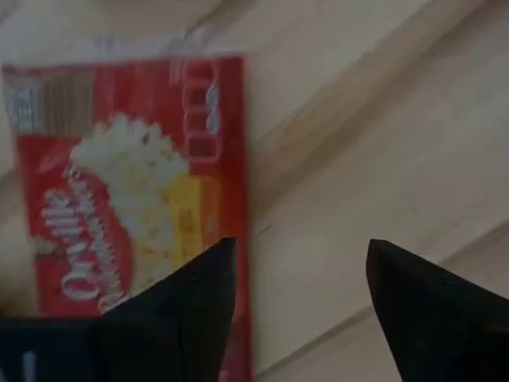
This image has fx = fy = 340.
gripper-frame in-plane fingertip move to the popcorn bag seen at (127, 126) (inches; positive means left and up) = (2.9, 1.3)
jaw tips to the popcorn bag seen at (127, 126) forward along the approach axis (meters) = 0.049
